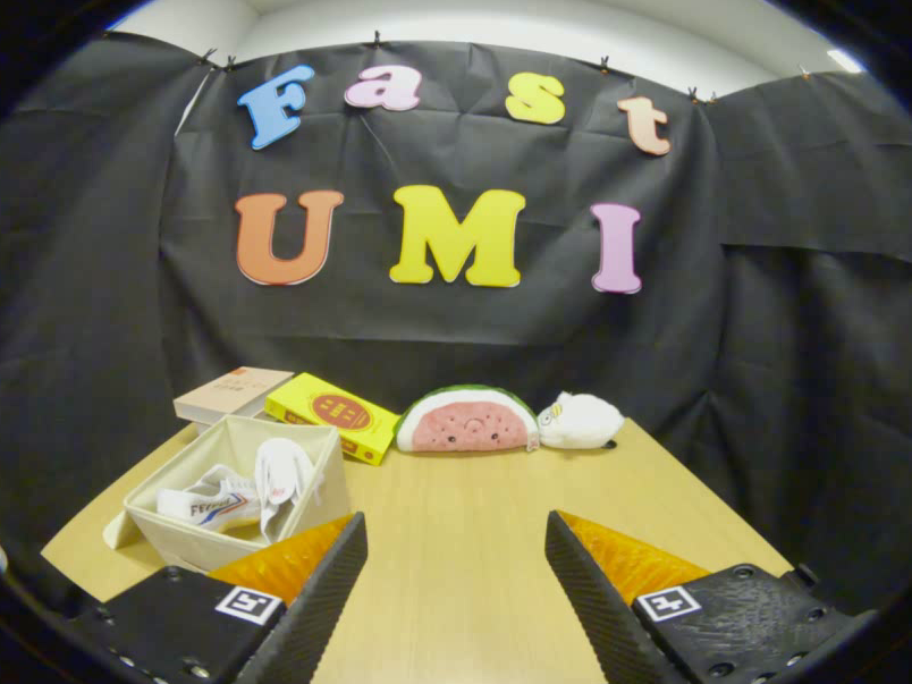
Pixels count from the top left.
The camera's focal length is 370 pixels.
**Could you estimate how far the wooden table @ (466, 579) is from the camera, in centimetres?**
38.2 centimetres.

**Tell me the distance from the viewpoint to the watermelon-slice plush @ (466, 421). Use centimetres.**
71.7 centimetres.

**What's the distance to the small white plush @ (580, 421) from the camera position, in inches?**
29.2 inches.

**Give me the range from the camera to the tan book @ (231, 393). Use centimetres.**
65.8 centimetres.

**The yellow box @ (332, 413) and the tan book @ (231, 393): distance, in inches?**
9.2 inches.

